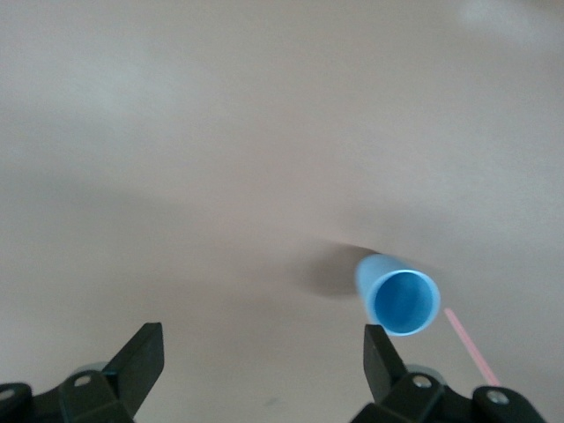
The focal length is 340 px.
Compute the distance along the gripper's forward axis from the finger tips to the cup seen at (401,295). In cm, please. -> 25.5 centimetres.
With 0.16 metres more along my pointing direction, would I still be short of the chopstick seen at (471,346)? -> Yep.
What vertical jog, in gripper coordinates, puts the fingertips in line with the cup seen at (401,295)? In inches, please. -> 2.4 inches down.
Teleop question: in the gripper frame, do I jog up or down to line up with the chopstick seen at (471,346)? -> Down.
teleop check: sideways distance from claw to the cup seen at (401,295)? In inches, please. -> 6.1 inches right.
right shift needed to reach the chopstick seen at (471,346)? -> Yep.
